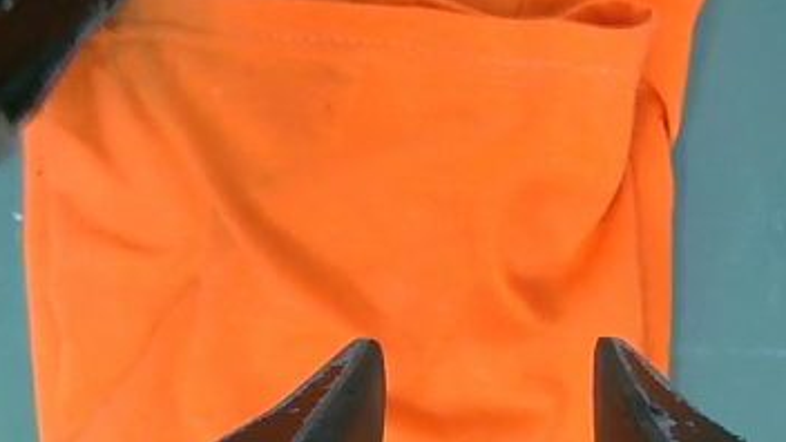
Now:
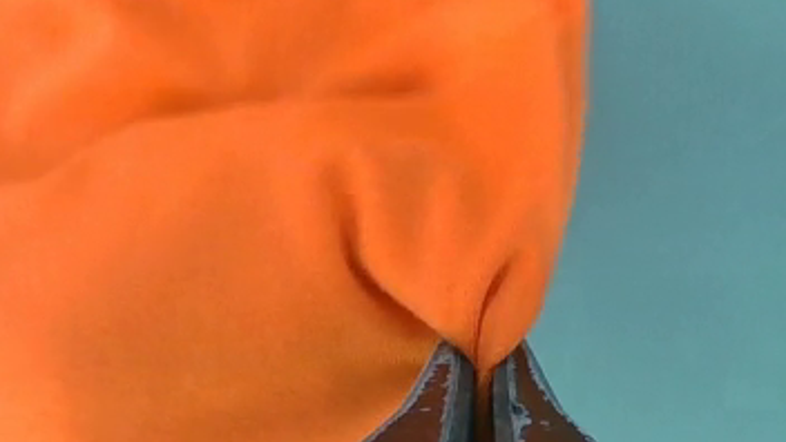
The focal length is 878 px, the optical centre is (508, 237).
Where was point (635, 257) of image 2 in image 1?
out of view
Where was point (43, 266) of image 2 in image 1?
out of view
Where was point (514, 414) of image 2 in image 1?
on the gripper
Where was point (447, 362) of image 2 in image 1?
on the gripper
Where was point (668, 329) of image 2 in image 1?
out of view
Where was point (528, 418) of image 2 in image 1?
on the gripper
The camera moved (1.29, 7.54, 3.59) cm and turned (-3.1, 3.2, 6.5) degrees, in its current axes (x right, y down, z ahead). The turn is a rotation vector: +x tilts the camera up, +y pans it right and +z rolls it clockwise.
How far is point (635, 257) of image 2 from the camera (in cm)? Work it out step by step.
Match in image 1: out of view, so can't triangulate
Depth ~ 25.5 cm
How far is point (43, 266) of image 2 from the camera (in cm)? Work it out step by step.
Match in image 1: out of view, so can't triangulate
Depth ~ 20.4 cm
